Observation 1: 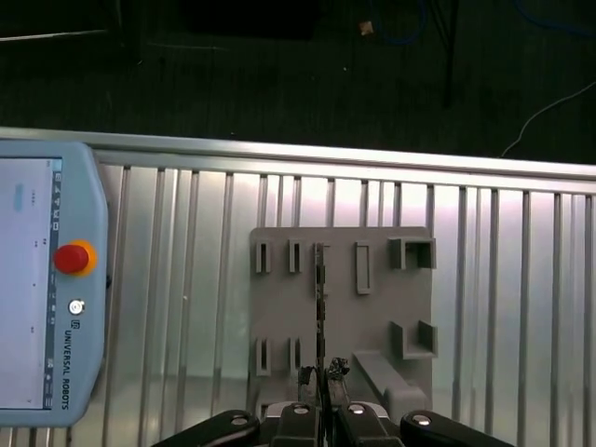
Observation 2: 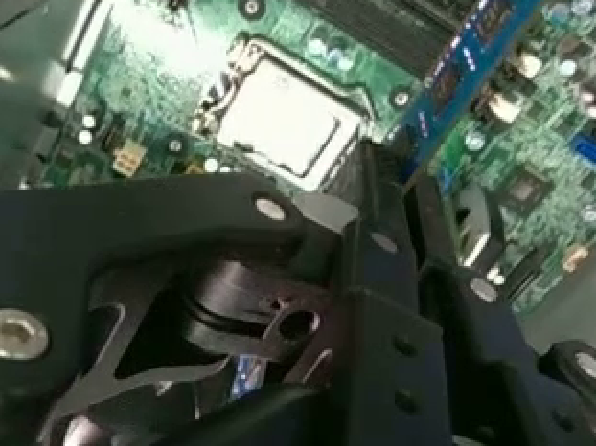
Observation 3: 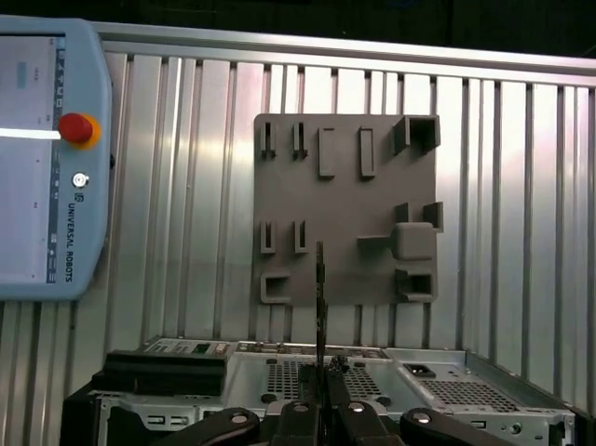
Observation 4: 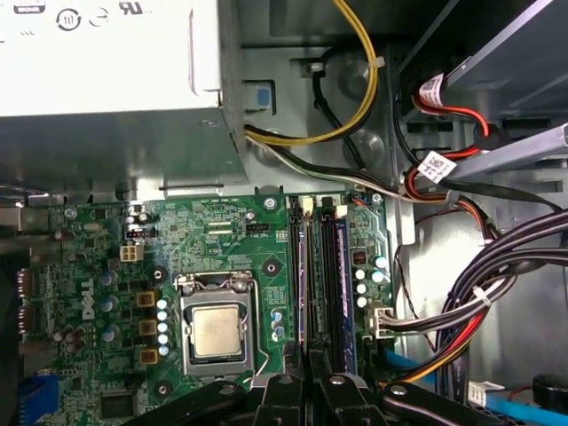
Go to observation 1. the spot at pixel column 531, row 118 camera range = 1.296 metres
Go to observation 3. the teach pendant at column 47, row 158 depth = 0.374 metres
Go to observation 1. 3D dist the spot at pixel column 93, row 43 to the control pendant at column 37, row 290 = 1.173 metres
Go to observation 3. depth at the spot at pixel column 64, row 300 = 0.367 metres
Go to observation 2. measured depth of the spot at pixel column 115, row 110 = 0.352 metres
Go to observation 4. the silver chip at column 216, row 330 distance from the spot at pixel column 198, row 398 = 0.136 metres
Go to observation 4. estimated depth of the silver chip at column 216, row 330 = 0.227 metres
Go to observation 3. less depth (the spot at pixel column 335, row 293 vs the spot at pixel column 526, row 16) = the spot at pixel column 335, row 293
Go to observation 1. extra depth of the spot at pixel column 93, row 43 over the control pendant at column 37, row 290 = 0.852 metres
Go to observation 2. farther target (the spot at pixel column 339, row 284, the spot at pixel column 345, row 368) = the spot at pixel column 339, row 284
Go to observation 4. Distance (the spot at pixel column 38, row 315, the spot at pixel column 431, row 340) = 0.263 metres
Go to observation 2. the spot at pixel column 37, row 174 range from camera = 0.379 metres
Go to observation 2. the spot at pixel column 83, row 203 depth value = 0.098 metres
